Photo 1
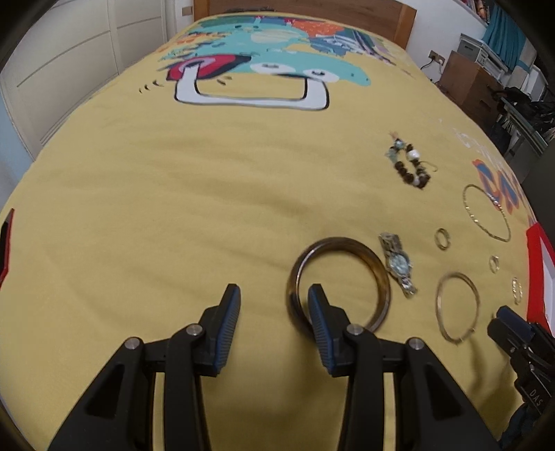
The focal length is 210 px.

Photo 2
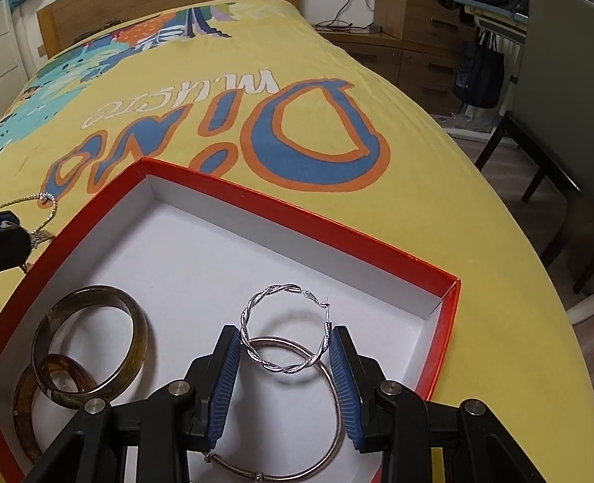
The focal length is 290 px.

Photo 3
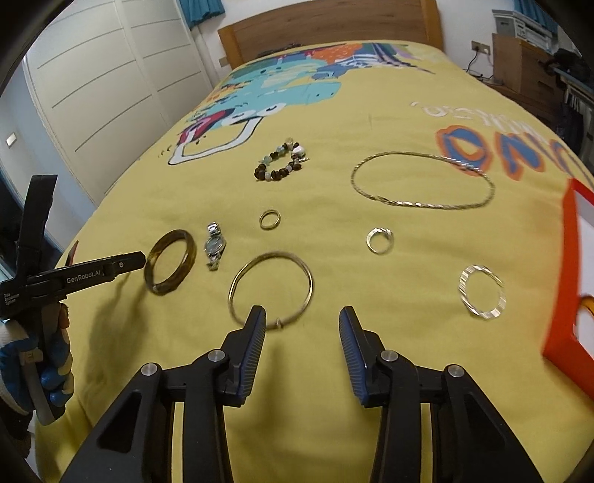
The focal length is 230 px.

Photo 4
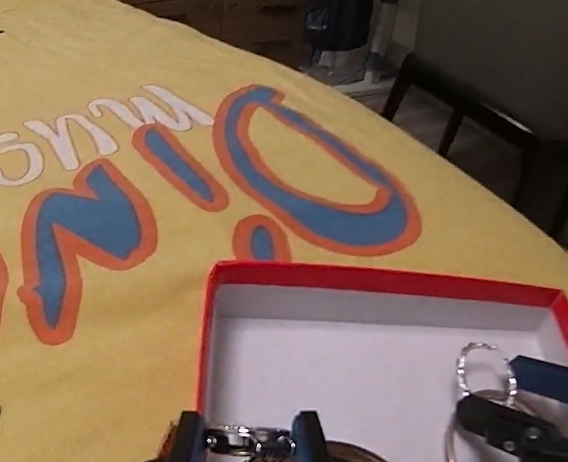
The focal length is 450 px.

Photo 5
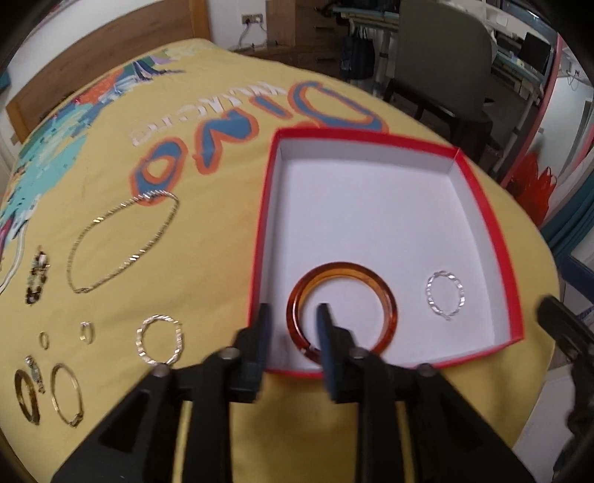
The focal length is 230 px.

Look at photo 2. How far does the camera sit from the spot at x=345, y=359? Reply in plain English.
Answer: About 0.089 meters.
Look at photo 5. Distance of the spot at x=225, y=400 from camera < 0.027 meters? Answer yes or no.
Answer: No
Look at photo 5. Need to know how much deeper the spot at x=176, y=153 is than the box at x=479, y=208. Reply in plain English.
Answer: Just about 0.073 meters.
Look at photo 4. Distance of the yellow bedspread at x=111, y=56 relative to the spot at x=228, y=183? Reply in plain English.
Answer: About 0.328 meters apart.
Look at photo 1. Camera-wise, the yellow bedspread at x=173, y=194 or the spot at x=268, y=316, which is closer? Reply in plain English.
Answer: The spot at x=268, y=316.
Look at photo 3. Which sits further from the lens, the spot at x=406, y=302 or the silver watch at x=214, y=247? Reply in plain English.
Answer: I think the silver watch at x=214, y=247.
